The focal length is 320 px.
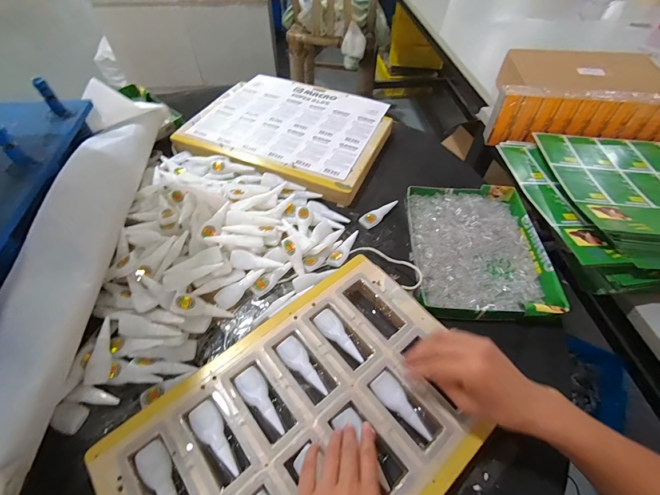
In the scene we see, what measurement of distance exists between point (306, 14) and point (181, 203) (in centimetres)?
140.7

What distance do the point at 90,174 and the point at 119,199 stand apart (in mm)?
54

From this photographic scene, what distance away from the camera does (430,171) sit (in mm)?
737

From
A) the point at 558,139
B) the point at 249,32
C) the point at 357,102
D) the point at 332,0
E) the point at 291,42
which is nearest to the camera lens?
the point at 558,139

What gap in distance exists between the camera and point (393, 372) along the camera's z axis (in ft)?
1.322

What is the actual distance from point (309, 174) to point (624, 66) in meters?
0.807

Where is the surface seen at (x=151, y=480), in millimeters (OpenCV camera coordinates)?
(-187, 244, 335)

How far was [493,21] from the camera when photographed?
151.9 cm

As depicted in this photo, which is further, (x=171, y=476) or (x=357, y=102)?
(x=357, y=102)

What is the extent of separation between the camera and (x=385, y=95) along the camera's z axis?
2.465 meters

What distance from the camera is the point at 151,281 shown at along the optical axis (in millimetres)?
468

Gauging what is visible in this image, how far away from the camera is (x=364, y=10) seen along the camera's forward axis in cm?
149.1

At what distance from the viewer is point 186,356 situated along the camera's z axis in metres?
0.438

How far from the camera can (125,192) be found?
55.4 centimetres

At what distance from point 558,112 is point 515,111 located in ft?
0.299

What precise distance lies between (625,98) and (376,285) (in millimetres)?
698

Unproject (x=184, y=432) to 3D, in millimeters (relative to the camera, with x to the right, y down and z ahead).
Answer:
(-163, 208, 359)

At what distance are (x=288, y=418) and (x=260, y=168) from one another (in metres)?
0.451

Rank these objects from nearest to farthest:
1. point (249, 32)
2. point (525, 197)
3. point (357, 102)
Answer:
point (525, 197), point (357, 102), point (249, 32)

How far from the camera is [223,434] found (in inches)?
14.24

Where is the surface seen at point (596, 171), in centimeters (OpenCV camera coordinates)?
(49.1, -14.1, 58.9)

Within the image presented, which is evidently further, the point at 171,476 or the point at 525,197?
the point at 525,197
